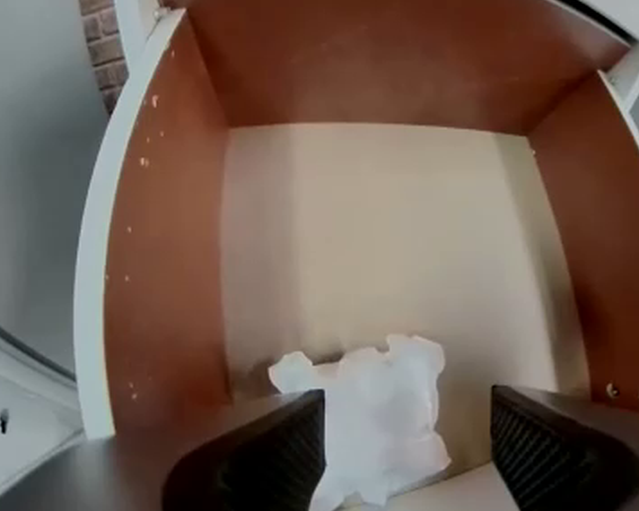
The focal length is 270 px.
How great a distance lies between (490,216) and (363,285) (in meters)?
0.12

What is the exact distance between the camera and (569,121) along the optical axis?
143mm

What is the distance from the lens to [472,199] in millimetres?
183

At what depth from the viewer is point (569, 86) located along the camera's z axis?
13.1 cm

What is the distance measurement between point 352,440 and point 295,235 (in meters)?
0.13

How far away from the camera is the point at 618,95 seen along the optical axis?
101 mm

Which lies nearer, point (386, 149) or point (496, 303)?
point (496, 303)

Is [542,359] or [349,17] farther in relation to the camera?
[542,359]

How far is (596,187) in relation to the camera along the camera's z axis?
12.7 centimetres

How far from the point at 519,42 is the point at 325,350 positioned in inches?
9.09

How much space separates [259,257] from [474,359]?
0.16 metres

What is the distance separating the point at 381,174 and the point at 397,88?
0.06 m

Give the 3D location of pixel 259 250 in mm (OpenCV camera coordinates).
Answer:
(-38, -3, 180)

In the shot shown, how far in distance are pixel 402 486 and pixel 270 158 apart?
23.4 centimetres

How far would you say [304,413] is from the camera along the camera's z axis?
81mm

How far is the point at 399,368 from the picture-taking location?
5.44 inches

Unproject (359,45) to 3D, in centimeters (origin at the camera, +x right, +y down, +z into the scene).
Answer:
(1.6, -12.5, 13.9)

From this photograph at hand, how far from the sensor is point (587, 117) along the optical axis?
0.12 meters

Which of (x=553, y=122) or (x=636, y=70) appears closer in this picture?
(x=636, y=70)

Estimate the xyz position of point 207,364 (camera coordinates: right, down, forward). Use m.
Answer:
(-0.061, 0.056, 0.141)

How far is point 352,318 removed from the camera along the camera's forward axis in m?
0.17
